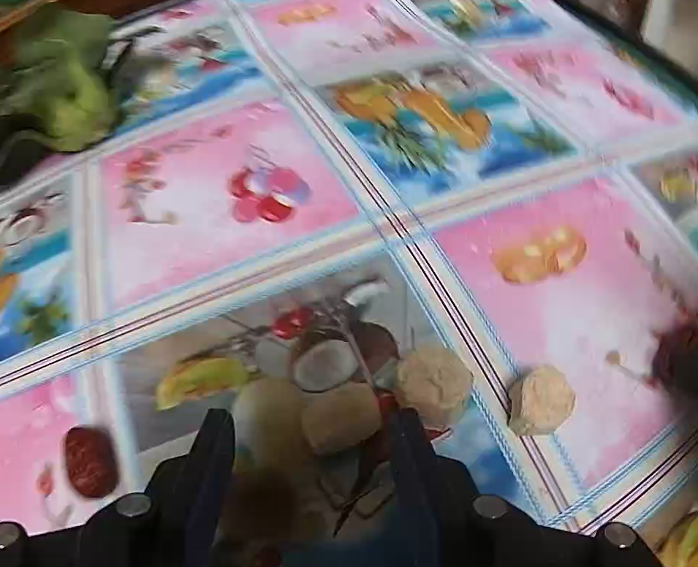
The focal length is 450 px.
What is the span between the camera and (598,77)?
0.30m

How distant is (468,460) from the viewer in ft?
0.46

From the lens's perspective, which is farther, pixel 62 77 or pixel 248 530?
pixel 62 77

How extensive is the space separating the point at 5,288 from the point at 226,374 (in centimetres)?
14.5

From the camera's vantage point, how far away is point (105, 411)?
15.2 cm

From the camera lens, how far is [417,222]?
0.20m

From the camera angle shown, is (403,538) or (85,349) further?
(85,349)

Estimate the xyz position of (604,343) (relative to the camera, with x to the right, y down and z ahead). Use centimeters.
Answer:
(10.7, 2.3, 16.5)

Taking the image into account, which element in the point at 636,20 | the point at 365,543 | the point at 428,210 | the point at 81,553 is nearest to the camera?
the point at 81,553

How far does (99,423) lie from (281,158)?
0.16m

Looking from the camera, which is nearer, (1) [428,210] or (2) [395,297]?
(2) [395,297]

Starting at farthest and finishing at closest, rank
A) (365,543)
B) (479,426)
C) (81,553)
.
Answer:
(479,426), (365,543), (81,553)

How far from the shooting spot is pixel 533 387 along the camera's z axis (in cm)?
14.1

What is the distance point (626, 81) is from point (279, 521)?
39.4 centimetres

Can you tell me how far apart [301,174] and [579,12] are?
40.8cm

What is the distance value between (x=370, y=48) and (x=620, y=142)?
0.19m

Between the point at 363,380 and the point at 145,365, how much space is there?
8.6 cm

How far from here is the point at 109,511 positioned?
0.223 ft

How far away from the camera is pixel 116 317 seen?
0.18 meters

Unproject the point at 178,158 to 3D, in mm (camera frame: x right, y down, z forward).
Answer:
(-97, -74, 239)

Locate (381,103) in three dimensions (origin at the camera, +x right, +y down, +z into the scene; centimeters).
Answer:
(2.2, -11.1, 26.3)

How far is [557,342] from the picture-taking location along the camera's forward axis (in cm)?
16.6

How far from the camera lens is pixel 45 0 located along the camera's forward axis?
0.70 metres
